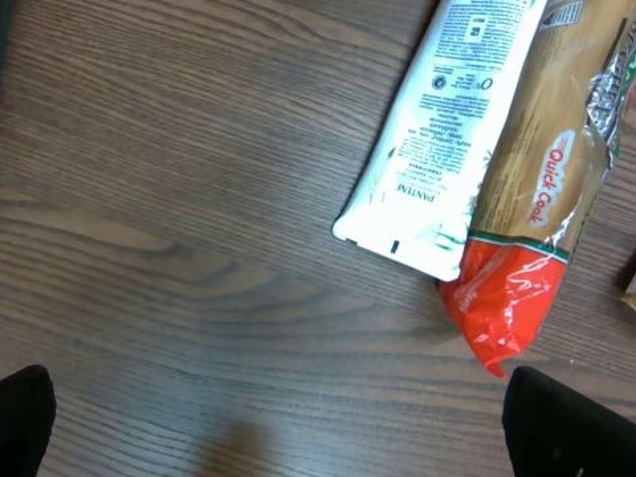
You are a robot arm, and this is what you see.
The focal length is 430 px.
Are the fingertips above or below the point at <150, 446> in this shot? above
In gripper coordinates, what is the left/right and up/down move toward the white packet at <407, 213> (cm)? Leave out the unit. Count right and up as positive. 7.8, -2.2
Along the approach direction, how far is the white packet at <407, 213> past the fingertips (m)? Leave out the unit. 0.156
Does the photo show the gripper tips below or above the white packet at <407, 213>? below
